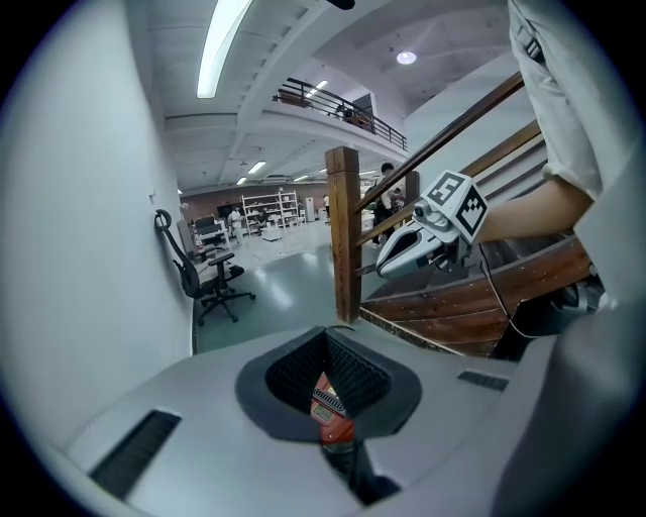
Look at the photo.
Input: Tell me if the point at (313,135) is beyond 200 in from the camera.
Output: nope
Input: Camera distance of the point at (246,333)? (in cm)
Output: 118.1
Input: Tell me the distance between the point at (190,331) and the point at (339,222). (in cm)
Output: 154.8
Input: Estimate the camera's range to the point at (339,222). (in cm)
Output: 96.8
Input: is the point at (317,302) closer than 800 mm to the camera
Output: nope
